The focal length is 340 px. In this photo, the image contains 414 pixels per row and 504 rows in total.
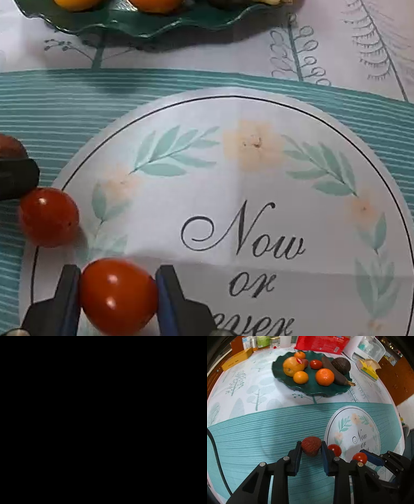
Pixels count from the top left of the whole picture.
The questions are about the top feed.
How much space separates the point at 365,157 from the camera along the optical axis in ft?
0.57

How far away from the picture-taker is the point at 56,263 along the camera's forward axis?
138 mm

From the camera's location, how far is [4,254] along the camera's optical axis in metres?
0.14

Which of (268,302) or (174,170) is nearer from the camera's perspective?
(268,302)

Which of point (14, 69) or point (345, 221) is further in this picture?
point (14, 69)

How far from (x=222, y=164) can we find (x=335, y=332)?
98mm

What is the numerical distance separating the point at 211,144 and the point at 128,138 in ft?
0.14

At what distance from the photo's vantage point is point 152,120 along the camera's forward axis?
0.577 feet

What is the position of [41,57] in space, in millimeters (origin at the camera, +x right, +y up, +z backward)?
(-108, 78, -198)

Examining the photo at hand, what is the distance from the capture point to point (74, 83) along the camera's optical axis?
187 millimetres

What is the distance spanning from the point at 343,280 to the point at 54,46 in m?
0.22

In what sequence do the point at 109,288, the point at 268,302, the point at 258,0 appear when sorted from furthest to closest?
the point at 258,0 > the point at 268,302 > the point at 109,288

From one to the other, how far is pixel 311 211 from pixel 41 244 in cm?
12.7

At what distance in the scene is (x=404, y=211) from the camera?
160 mm

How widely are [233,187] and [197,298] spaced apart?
5.5 centimetres

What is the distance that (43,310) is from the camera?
0.08 m

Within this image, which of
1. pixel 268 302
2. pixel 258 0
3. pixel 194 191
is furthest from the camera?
pixel 258 0

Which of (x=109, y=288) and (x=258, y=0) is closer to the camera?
(x=109, y=288)

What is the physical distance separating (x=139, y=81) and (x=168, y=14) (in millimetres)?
57

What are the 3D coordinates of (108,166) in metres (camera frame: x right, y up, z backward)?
(-0.049, 0.001, -0.162)

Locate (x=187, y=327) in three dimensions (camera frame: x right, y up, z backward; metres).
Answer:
(-0.003, -0.044, -0.086)

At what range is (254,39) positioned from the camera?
20.9cm

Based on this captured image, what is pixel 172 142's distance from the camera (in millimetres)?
170
